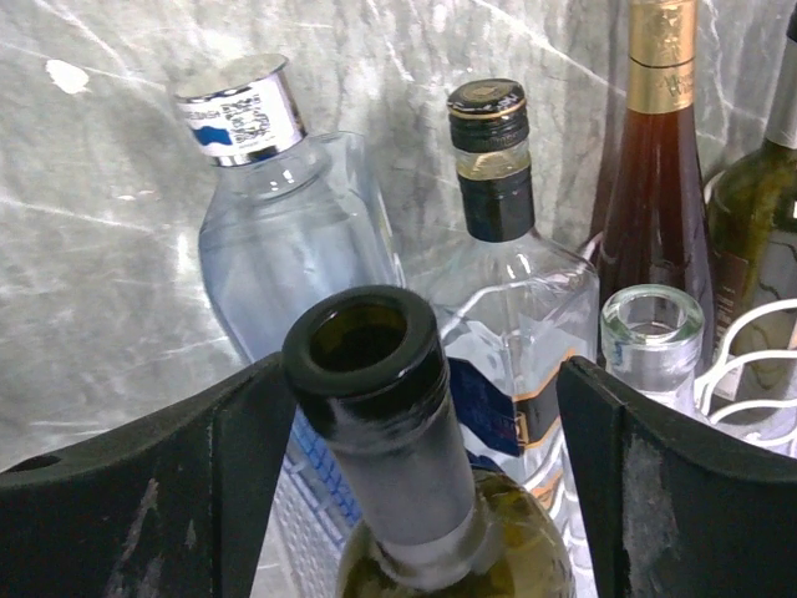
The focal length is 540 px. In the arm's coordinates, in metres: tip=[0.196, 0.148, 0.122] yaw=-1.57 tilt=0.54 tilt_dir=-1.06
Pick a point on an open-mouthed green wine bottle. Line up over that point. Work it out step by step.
Open-mouthed green wine bottle: pixel (389, 435)
Where the gripper would land: (369, 282)
Error right in the picture ≈ -0.025 m, ignoring height (the point only appears right of the landing spot because of the viewpoint)
Error up in the picture ≈ 0.025 m, ignoring height (the point only appears below the landing spot because of the viewpoint)
Picture right, in the arm's axes = (cos(yaw), sin(yaw)) = (cos(-1.57), sin(-1.57)) = (0.001, -1.000)
Picture up, in the arm's axes = (-sin(yaw), cos(yaw)) = (1.000, 0.001)
Move = error right × picture right + error up × picture up = -0.025 × (0.001, -1.000) + 0.025 × (1.000, 0.001) = (0.025, 0.025) m
Goal = tip + move = (0.196, 0.148) + (0.025, 0.025) = (0.221, 0.173) m
Length of the move = √(0.025² + 0.025²) = 0.035 m
Already lined up (within 0.02 m)? 0.035 ≥ 0.02, so no
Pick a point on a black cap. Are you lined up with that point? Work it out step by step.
Black cap: pixel (497, 204)
Where the gripper would land: (369, 282)
Error right in the picture ≈ 0.057 m
Error up in the picture ≈ 0.011 m
Picture right, in the arm's axes = (cos(yaw), sin(yaw)) = (cos(-1.57), sin(-1.57)) = (0.001, -1.000)
Picture up, in the arm's axes = (-sin(yaw), cos(yaw)) = (1.000, 0.001)
Move = error right × picture right + error up × picture up = 0.057 × (0.001, -1.000) + 0.011 × (1.000, 0.001) = (0.011, -0.057) m
Goal = tip + move = (0.196, 0.148) + (0.011, -0.057) = (0.207, 0.091) m
Length of the move = √(0.011² + (-0.057)²) = 0.058 m
Lined up (within 0.02 m)? 0.058 ≥ 0.02, so no
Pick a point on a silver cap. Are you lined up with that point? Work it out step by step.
Silver cap: pixel (247, 117)
Where the gripper would land: (369, 282)
Error right in the picture ≈ -0.027 m
Error up in the picture ≈ 0.056 m
Picture right, in the arm's axes = (cos(yaw), sin(yaw)) = (cos(-1.57), sin(-1.57)) = (0.001, -1.000)
Picture up, in the arm's axes = (-sin(yaw), cos(yaw)) = (1.000, 0.001)
Move = error right × picture right + error up × picture up = -0.027 × (0.001, -1.000) + 0.056 × (1.000, 0.001) = (0.056, 0.027) m
Goal = tip + move = (0.196, 0.148) + (0.056, 0.027) = (0.252, 0.175) m
Length of the move = √(0.056² + 0.027²) = 0.062 m
Lined up (within 0.02 m)? 0.062 ≥ 0.02, so no
